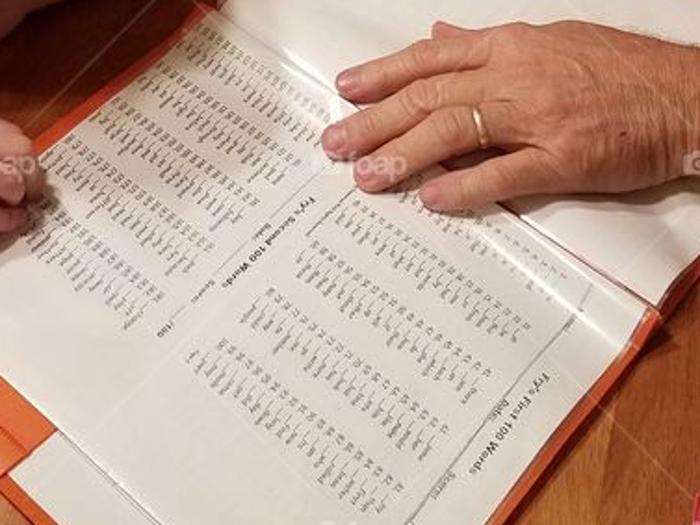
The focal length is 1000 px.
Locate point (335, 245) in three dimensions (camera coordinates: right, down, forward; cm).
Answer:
(-1, -1, 70)

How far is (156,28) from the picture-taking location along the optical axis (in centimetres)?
81

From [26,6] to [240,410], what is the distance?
1.30 feet

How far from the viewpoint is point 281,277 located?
68 cm

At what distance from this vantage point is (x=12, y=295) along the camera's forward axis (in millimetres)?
666

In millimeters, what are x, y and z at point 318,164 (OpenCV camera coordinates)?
(-24, -73, 746)

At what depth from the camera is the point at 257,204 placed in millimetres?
719

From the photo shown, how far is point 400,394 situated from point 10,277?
0.27 meters

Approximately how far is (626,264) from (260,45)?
1.10 feet

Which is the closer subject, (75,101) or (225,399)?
(225,399)

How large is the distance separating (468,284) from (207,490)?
0.74 ft

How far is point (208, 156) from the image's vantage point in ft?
2.43

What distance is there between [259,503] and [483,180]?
276mm

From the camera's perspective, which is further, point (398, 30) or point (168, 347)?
point (398, 30)

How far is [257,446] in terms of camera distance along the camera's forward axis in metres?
0.62

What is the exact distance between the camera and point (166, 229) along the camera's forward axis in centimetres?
70

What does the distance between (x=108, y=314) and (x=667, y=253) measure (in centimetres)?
38

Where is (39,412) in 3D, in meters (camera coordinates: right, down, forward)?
(-0.19, 0.09, 0.62)

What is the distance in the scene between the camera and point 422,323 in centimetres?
67

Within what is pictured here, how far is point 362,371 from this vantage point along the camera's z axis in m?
0.65

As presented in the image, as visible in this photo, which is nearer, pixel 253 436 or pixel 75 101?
pixel 253 436
